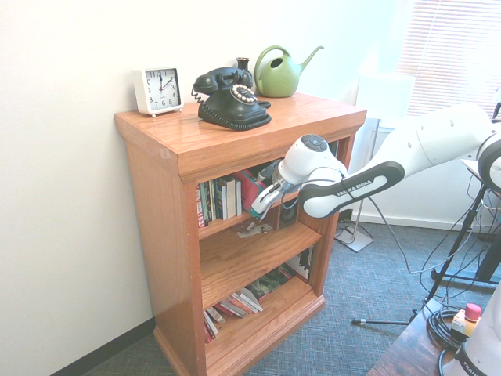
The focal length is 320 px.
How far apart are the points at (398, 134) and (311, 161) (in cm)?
21.2
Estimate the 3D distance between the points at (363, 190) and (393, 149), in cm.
10.8
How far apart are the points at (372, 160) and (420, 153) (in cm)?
9.4
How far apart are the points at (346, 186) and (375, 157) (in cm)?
8.8
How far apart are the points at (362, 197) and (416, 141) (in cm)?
16.2
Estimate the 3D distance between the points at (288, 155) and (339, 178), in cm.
14.3
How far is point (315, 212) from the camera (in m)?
0.775
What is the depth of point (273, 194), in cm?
88.7
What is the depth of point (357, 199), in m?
0.723
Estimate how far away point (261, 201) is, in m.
0.894
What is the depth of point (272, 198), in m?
0.882
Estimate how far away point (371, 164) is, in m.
0.688
